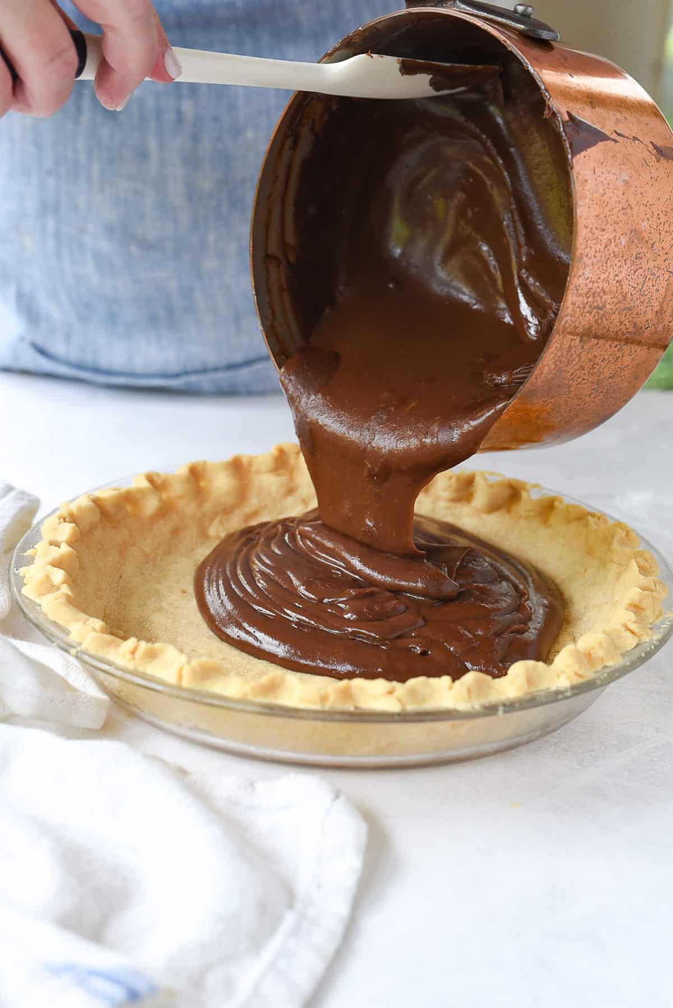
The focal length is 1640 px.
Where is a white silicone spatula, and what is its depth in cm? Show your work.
Location: (315, 74)
Edge pixels: (85, 63), (497, 72)
Apparent span = √((497 − 85)² + (72 − 63)²) = 412 px
Actual span ≈ 16.5 cm
Depth = focal length × actual span ÷ apparent span = 1640 × 16.5 ÷ 412 = 65.7 cm
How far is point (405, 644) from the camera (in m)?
0.667
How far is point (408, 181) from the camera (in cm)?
73.3
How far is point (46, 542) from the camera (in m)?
0.708
